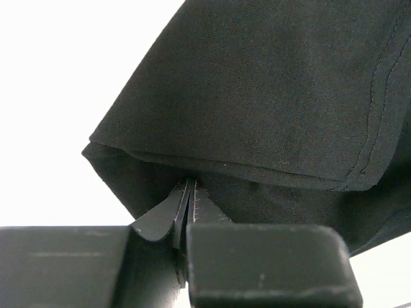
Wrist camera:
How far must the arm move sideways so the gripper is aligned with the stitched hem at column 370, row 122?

10.4 centimeters right

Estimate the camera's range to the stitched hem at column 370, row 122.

roughly 14.5 centimeters

